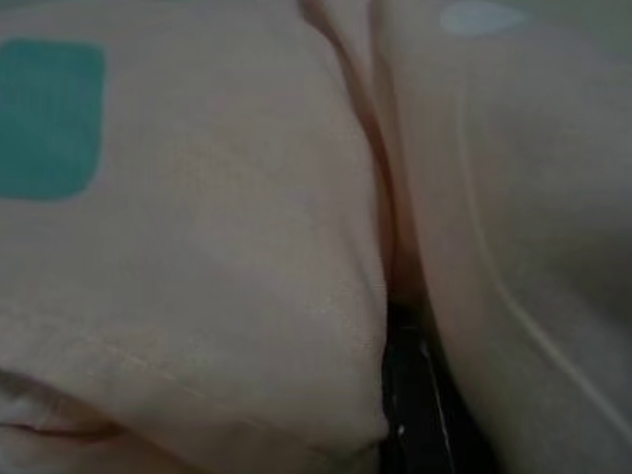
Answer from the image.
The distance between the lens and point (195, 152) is 7.5cm.
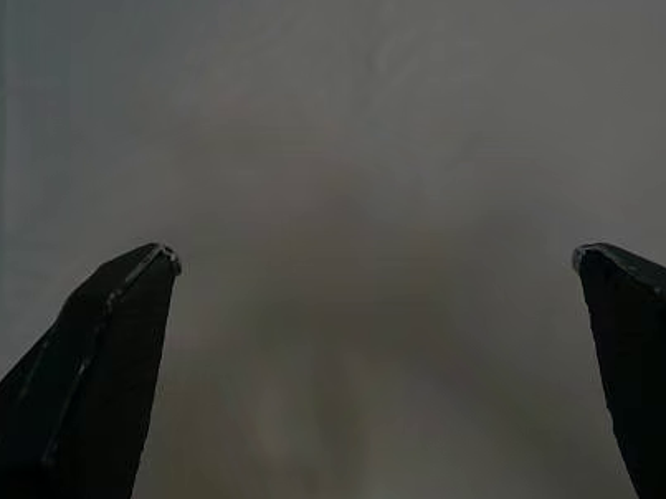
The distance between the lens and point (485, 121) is 34.6cm.
